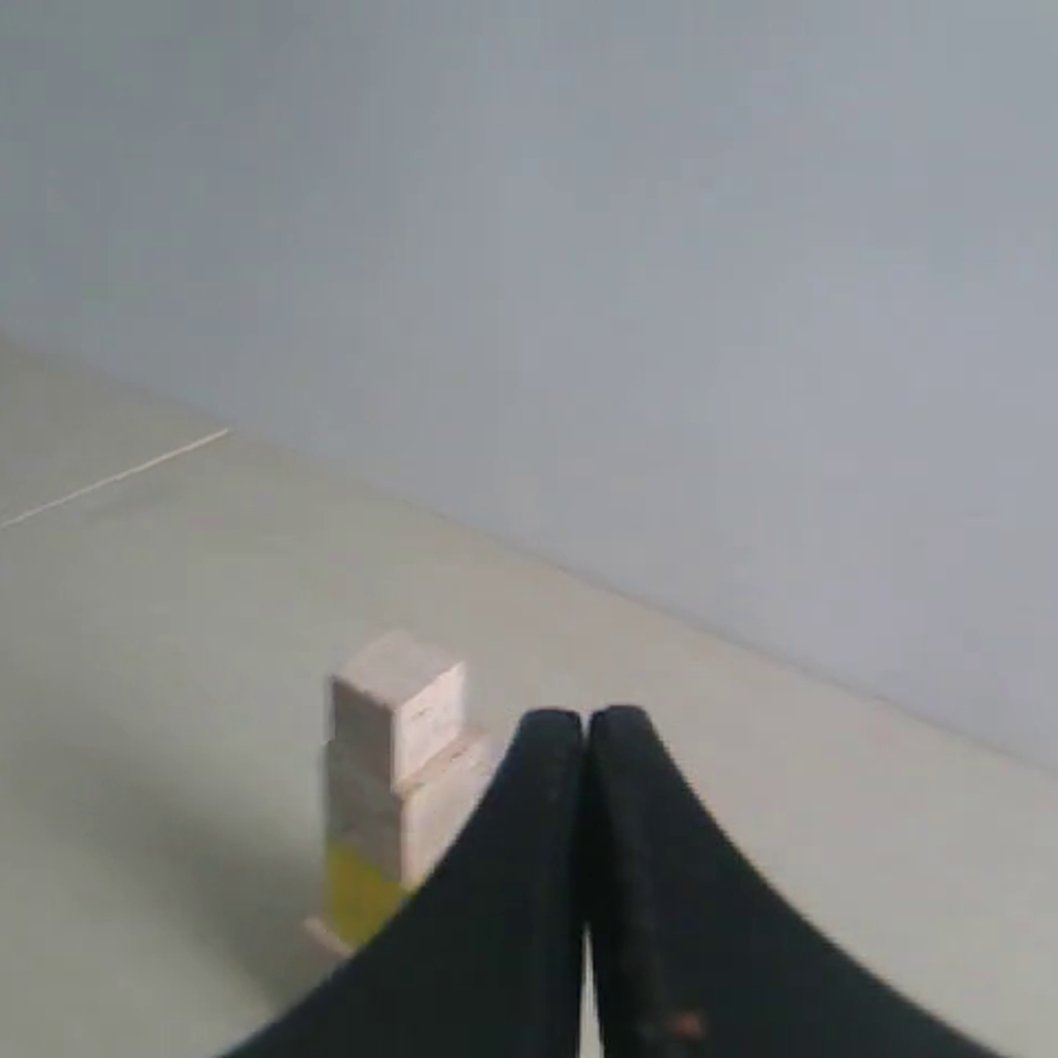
1. From this photo, how wide is the top cube at pixel (395, 699)? Measure in cm.
6.0
2. Tell me the distance from the camera to the top cube at pixel (395, 699). Measure in cm.
43.4
